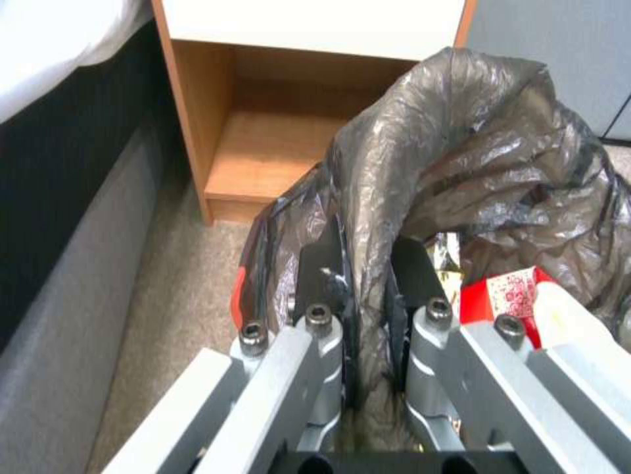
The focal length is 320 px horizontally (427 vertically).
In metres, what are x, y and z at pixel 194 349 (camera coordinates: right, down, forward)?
(-0.184, 0.129, 0.494)

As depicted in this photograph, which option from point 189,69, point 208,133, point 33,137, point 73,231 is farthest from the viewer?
point 208,133

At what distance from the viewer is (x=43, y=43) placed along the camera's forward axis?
226 mm

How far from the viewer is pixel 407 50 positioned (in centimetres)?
41.3

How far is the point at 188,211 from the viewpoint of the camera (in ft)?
2.060

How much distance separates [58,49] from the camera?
9.37 inches

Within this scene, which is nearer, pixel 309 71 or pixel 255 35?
pixel 255 35

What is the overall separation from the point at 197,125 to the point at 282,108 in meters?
0.237

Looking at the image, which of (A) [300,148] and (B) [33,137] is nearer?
(B) [33,137]

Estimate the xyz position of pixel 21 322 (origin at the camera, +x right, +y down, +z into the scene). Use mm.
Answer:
(-286, 62, 307)

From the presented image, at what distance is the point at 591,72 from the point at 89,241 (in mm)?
977

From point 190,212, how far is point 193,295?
147 mm

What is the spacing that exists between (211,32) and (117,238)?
261mm

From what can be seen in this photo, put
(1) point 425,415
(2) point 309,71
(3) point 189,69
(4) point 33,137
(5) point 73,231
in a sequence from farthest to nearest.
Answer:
(2) point 309,71, (3) point 189,69, (5) point 73,231, (4) point 33,137, (1) point 425,415

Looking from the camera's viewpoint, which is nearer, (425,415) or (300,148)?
(425,415)

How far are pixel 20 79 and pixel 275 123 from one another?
0.493 metres

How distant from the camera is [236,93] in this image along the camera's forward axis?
721 millimetres

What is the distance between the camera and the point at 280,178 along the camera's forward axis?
59.2cm

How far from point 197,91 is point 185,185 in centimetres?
19.5

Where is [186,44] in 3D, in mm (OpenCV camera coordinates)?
(-186, -214, 465)

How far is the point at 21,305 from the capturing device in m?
0.301

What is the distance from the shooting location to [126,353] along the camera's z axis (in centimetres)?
48.4

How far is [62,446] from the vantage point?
13.87 inches
